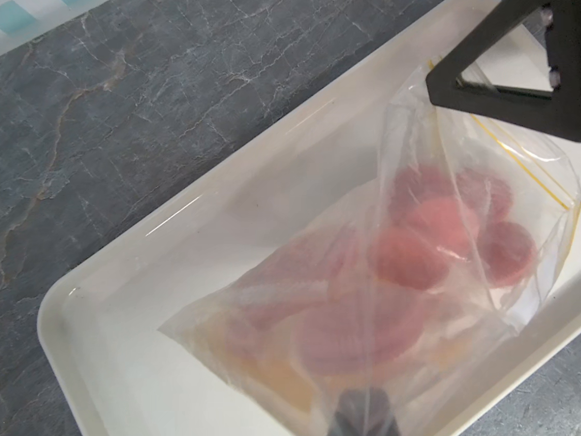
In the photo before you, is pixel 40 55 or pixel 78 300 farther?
pixel 40 55

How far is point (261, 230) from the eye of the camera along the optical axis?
0.868 feet

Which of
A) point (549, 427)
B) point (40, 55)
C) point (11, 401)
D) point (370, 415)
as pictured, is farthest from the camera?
point (40, 55)

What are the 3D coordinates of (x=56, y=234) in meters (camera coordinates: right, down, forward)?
(-0.175, 0.012, 0.310)

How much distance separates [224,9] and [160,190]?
0.153m

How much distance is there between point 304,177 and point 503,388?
19.2cm

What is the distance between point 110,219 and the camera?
11.86 inches

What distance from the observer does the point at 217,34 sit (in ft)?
1.011

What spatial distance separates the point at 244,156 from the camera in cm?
25.7

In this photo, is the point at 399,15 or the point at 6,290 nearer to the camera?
the point at 399,15

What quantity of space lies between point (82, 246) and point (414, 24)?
29.6 centimetres

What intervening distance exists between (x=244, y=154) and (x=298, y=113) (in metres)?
0.047

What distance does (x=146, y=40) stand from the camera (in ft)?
1.057

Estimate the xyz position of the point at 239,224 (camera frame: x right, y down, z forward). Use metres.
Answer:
(-0.035, 0.004, 0.269)

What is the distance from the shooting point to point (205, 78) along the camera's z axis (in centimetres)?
30.3

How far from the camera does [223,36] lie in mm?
307

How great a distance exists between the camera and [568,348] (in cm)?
20.4

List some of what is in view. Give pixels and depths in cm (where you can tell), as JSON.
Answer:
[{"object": "cookies", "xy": [409, 260]}, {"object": "white tray", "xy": [161, 415], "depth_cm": 26.1}, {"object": "ziploc bag", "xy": [419, 167]}]
